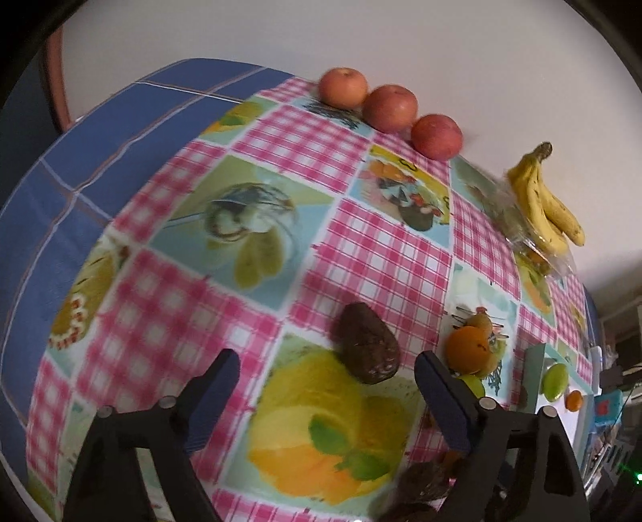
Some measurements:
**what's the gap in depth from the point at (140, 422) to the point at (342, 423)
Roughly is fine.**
Around 9 centimeters deeper.

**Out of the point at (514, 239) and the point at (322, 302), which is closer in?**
The point at (322, 302) is the nearer one.

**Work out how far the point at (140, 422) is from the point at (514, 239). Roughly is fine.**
roughly 41 centimeters

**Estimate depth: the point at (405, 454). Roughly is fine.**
About 14 centimeters.

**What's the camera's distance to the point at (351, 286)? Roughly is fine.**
I'd say 18 centimeters.

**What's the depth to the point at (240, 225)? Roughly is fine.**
About 18 centimeters.

